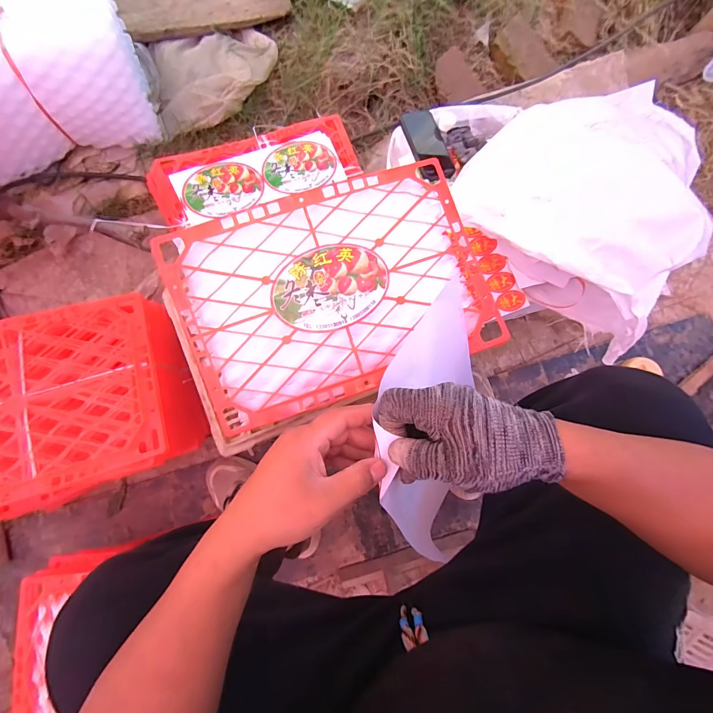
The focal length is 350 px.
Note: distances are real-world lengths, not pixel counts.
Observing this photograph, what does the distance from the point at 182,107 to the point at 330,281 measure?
68.7cm

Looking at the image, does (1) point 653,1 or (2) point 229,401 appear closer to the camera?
(2) point 229,401

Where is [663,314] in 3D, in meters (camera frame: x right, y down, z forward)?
(0.772, -0.105, 0.889)

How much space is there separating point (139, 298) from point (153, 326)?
5.4cm

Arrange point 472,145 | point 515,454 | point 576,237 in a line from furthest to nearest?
point 472,145 → point 576,237 → point 515,454

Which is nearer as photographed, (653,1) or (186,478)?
(186,478)

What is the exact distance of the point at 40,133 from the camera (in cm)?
69.3

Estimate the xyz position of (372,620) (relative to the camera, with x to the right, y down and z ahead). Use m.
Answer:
(0.020, 0.317, 0.425)

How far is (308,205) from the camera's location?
48.4cm

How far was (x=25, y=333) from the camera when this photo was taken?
1.894ft

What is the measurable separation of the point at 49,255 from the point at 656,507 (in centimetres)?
109.9

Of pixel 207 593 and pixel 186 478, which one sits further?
pixel 186 478

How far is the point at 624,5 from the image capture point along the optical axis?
3.421 ft

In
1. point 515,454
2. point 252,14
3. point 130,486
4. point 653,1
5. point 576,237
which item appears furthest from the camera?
point 653,1

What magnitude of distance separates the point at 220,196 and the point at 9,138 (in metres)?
0.383

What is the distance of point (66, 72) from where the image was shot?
0.622 metres

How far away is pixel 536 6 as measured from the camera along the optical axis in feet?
3.347

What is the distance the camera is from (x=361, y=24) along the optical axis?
86.9 cm

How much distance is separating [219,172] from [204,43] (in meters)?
0.432

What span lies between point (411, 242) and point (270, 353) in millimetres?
248

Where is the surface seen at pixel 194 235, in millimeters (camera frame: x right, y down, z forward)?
(-218, -162, 475)

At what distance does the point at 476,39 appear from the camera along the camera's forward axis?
1.003 m

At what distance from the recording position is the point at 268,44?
0.894 meters
